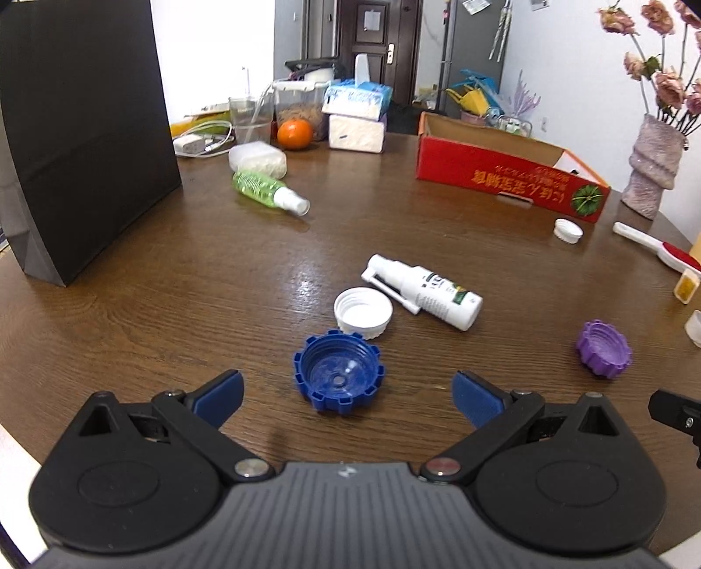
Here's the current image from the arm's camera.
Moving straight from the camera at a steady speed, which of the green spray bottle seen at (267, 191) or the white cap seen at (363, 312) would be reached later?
the green spray bottle

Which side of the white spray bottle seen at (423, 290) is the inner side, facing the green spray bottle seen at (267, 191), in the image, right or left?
left

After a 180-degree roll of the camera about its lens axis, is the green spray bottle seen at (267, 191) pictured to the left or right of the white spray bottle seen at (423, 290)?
right

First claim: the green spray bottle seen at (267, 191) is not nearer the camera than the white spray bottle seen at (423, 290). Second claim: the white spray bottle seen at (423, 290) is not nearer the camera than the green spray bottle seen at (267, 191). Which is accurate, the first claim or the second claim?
the first claim

